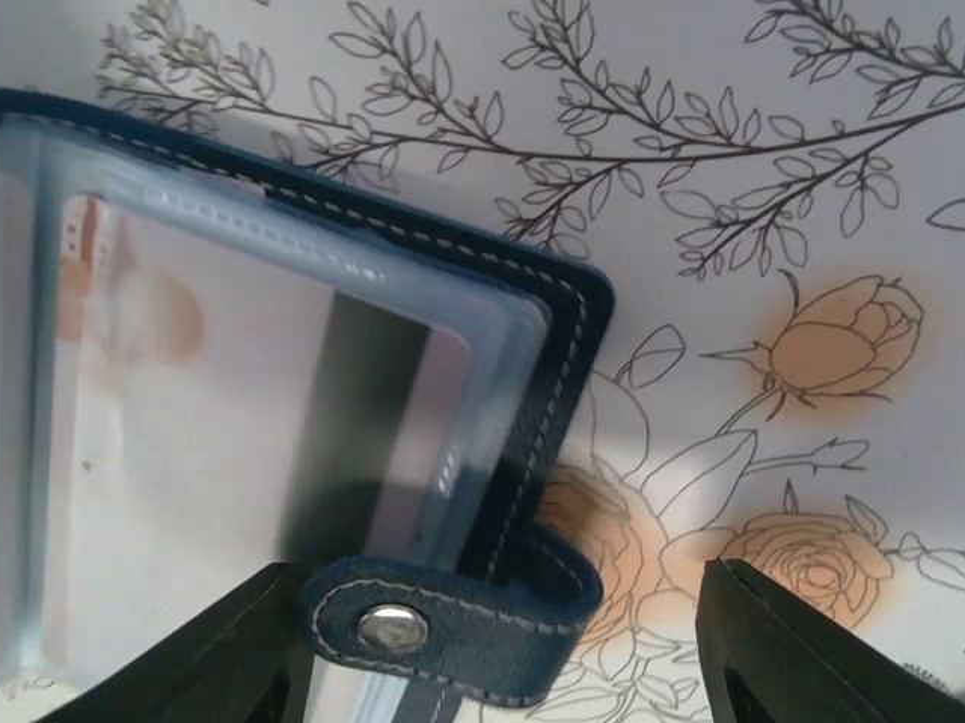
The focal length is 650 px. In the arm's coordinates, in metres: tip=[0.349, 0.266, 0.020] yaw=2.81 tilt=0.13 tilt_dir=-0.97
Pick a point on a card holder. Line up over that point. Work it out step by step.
Card holder: at (211, 377)
Going straight down, the gripper lands at: (513, 597)
Error right in the picture ≈ -0.041 m
Error up in the picture ≈ 0.033 m
Picture right, in the arm's axes = (cos(yaw), sin(yaw)) = (cos(2.81), sin(2.81)) = (-0.946, 0.326)
Picture up, in the arm's axes = (-sin(yaw), cos(yaw)) = (-0.326, -0.946)
Move = error right · picture right + error up · picture up = -0.041 · (-0.946, 0.326) + 0.033 · (-0.326, -0.946) = (0.028, -0.045) m
New position = tip + move = (0.349, 0.266) + (0.028, -0.045) = (0.377, 0.221) m
Distance to move = √(0.028² + (-0.045)²) = 0.053 m
Lined up already (within 0.02 m)? 0.053 ≥ 0.02, so no
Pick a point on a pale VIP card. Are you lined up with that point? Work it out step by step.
Pale VIP card: at (246, 402)
Going straight down, the gripper lands at: (513, 597)
Error right in the picture ≈ -0.037 m
Error up in the picture ≈ 0.030 m
Picture right, in the arm's axes = (cos(yaw), sin(yaw)) = (cos(2.81), sin(2.81)) = (-0.946, 0.326)
Picture up, in the arm's axes = (-sin(yaw), cos(yaw)) = (-0.326, -0.946)
Move = error right · picture right + error up · picture up = -0.037 · (-0.946, 0.326) + 0.030 · (-0.326, -0.946) = (0.025, -0.040) m
New position = tip + move = (0.349, 0.266) + (0.025, -0.040) = (0.374, 0.226) m
Distance to move = √(0.025² + (-0.040)²) = 0.047 m
Lined up (within 0.02 m)? 0.047 ≥ 0.02, so no
